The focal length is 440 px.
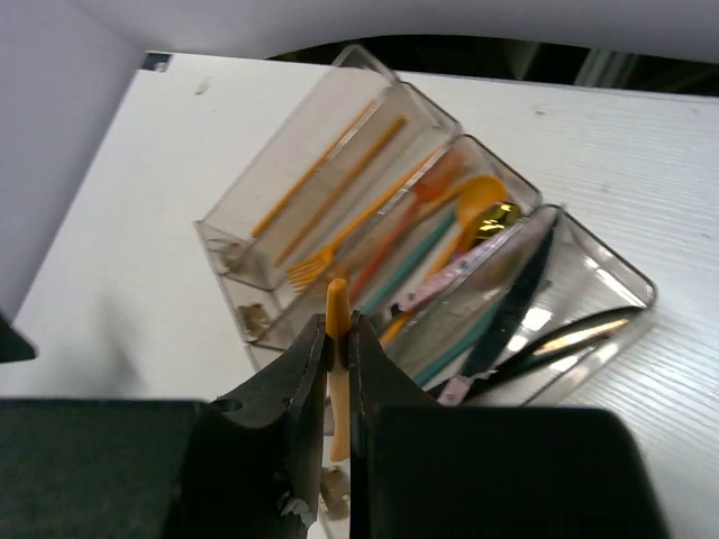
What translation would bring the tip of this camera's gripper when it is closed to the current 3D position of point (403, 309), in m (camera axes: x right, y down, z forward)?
(0.039, 0.008, 0.177)

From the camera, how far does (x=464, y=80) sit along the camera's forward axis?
378mm

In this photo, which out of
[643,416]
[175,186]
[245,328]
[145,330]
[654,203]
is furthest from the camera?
[175,186]

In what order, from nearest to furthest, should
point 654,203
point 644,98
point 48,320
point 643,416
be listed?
point 643,416
point 654,203
point 644,98
point 48,320

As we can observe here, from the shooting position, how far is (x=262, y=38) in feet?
1.847

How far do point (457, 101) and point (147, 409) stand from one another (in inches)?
15.40

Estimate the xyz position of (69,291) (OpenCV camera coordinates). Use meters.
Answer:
(-0.477, 0.025, 0.714)

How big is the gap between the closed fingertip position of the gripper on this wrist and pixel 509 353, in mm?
182

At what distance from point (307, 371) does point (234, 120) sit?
21.61 inches

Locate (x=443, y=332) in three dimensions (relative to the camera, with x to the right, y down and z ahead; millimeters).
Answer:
(58, 40, 307)

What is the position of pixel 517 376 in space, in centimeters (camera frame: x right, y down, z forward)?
(10.3, 6.6, 28.7)

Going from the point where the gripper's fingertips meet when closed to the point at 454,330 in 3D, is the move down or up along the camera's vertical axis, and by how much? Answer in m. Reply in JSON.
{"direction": "down", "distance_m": 0.022}

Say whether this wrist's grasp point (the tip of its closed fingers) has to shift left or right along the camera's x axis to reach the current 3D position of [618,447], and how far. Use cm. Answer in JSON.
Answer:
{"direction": "right", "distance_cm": 2.5}

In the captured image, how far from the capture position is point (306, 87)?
1.656 ft

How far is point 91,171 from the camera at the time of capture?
802 millimetres

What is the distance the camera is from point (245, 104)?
0.566 metres

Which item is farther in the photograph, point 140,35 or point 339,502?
point 140,35

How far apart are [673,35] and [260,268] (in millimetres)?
376

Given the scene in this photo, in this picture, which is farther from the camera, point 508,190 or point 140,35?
point 140,35

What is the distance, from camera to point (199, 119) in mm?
625

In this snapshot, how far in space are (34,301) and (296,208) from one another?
0.631 metres

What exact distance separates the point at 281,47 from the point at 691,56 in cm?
44.7

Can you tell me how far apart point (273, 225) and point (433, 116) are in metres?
0.198

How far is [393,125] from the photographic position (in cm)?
40.6

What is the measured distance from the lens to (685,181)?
10.40 inches

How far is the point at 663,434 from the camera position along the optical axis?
0.776 ft

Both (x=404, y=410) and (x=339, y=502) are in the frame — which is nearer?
(x=404, y=410)
